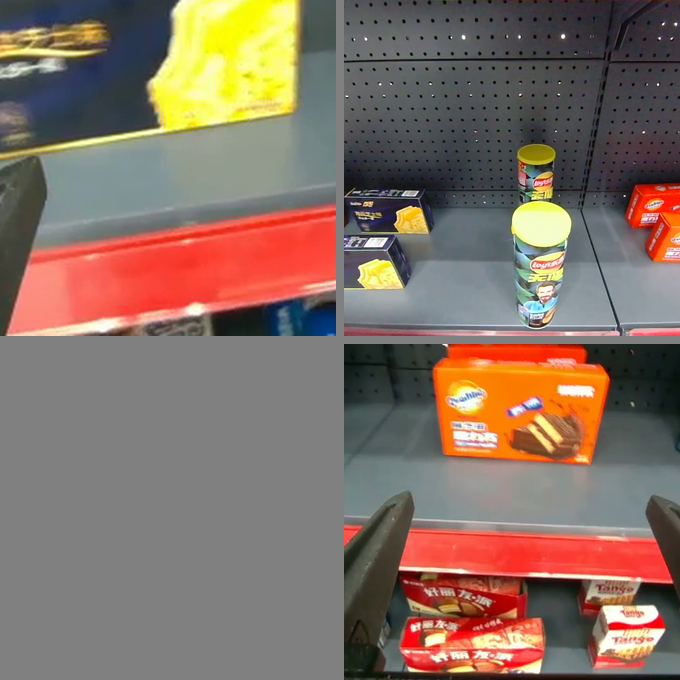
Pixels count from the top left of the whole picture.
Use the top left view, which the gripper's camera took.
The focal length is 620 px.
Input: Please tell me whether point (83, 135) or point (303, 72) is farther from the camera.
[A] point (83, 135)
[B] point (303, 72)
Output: B
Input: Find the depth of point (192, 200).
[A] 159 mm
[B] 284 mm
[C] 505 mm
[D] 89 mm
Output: B
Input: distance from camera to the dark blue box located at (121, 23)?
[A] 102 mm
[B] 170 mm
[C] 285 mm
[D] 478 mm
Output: C
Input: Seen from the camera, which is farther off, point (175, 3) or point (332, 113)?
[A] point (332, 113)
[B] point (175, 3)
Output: A
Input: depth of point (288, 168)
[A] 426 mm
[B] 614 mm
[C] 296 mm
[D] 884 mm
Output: C
